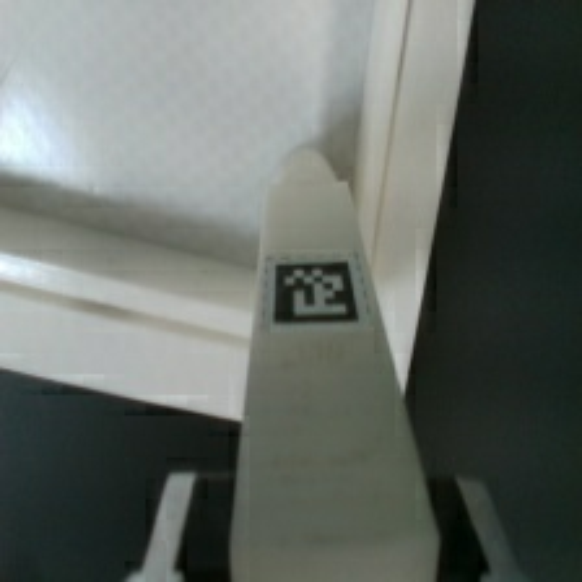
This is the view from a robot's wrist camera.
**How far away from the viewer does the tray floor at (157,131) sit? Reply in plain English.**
The distance from the camera to the tray floor at (157,131) is 175 mm.

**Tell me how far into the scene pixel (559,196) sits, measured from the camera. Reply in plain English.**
The camera is separated from pixel (559,196) by 188 mm.

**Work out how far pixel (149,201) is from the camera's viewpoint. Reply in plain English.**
Pixel (149,201) is at a depth of 183 mm.

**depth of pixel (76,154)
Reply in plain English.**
From the lens, pixel (76,154) is about 177 mm away.

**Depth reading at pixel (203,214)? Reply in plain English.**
The camera sees pixel (203,214) at a depth of 185 mm.

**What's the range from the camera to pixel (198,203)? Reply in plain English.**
The photo places pixel (198,203) at a depth of 183 mm.

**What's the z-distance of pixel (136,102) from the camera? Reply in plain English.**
The photo places pixel (136,102) at a depth of 172 mm.

